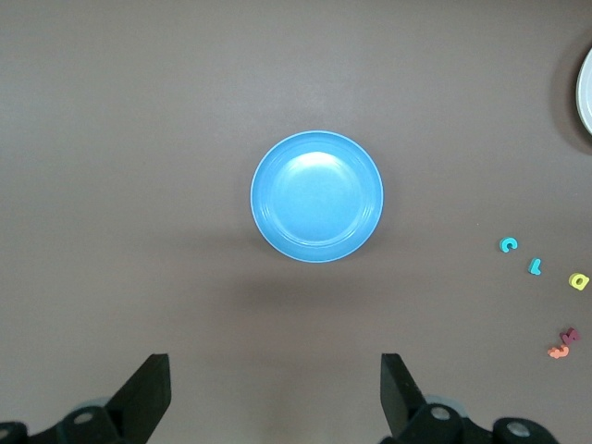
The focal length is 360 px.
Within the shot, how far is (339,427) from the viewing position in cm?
63.3

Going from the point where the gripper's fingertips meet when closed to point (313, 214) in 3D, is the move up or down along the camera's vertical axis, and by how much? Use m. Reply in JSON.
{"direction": "up", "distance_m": 0.081}

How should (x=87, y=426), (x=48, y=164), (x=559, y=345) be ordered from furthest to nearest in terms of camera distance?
(x=559, y=345)
(x=48, y=164)
(x=87, y=426)

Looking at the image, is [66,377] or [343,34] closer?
[343,34]

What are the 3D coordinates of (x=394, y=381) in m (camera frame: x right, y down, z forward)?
(0.034, 0.055, 0.126)

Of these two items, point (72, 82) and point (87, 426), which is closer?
point (87, 426)

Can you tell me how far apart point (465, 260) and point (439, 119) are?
0.743 ft

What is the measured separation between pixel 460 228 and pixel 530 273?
0.14 metres

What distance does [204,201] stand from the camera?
560 millimetres

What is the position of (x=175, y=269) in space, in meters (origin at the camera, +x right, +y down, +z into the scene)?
(-0.201, 0.071, 0.581)

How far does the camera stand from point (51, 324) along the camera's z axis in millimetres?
599

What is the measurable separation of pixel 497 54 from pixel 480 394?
55.6 cm

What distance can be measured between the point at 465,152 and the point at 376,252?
0.671ft

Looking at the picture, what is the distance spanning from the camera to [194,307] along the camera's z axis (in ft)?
1.94

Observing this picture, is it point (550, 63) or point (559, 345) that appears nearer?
point (550, 63)

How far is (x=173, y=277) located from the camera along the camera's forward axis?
1.912 ft

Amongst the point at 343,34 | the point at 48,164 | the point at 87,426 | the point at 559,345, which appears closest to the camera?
the point at 87,426

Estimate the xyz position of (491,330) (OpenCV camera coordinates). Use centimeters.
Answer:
(32.4, 17.6, 59.9)

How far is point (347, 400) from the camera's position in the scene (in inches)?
24.52

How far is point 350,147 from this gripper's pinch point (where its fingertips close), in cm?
41.2

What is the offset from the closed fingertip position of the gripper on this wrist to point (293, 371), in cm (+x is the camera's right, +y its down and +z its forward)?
(0.1, 18.7, 44.8)

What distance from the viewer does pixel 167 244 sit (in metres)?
0.57

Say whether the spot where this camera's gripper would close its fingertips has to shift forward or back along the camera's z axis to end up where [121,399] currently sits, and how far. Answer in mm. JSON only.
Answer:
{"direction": "back", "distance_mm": 50}

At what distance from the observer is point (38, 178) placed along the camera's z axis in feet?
1.82

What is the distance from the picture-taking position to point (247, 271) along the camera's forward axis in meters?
0.58

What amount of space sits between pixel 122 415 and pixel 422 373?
1.963 feet

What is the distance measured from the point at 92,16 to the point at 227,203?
32.9 cm
